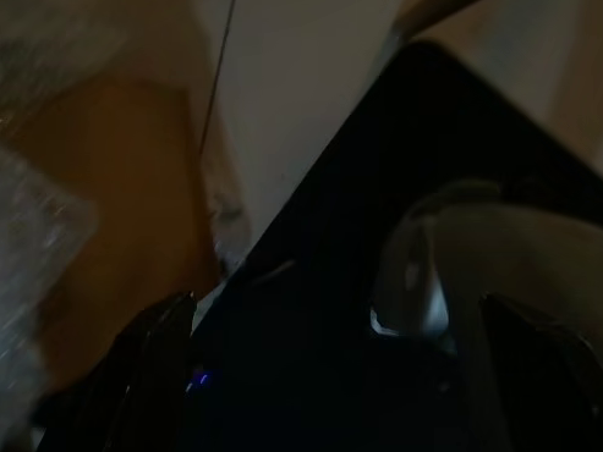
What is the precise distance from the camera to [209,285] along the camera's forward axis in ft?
1.858

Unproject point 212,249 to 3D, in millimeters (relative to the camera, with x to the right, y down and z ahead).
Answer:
(-102, 27, 571)

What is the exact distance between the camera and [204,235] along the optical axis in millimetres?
560

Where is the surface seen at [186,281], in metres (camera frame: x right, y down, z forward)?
(-0.123, 0.059, 0.531)

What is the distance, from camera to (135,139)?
1.521ft

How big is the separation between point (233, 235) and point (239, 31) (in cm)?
24.8

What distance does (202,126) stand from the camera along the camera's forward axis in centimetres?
62.2

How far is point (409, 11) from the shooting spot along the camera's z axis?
1.947 ft

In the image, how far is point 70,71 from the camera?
1.224 ft

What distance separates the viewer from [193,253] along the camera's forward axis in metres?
0.544

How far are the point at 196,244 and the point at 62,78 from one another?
229 millimetres

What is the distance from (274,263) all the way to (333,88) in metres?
0.231

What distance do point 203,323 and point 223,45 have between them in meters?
0.353

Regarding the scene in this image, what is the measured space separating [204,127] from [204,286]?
0.655 ft

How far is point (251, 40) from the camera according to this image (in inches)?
24.20

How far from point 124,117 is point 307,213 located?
10.52 inches

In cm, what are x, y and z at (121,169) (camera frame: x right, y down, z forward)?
(-16.0, -5.1, 44.6)

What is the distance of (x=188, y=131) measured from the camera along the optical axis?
1.789 feet
